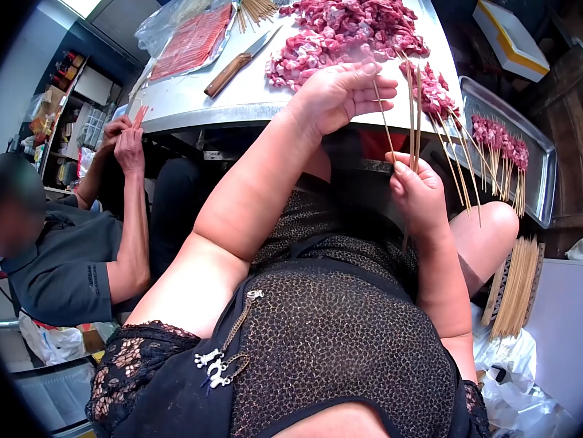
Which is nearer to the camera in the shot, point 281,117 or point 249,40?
point 281,117

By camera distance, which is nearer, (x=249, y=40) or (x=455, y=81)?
(x=455, y=81)

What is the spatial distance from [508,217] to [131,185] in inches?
30.88

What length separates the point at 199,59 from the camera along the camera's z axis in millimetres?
412

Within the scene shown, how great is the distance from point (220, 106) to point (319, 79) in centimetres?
24.5

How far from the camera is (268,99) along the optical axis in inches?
14.05

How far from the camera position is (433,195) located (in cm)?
24.9

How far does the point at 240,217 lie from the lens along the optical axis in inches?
10.15

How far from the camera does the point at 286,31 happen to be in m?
0.365

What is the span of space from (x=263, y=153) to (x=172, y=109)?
35.7 centimetres

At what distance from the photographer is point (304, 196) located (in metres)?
0.436

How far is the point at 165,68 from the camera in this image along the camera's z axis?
0.446m

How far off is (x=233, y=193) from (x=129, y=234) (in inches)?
12.31

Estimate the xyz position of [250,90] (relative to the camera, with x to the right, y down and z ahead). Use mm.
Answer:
(-83, -242, 370)

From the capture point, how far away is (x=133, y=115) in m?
0.476

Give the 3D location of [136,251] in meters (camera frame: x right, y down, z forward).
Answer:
(-0.321, 0.068, 0.379)

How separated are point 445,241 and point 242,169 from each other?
279mm

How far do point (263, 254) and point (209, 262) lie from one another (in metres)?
0.203

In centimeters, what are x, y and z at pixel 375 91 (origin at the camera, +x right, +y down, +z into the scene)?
(10.4, -16.3, 23.7)

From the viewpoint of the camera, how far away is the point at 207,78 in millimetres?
408
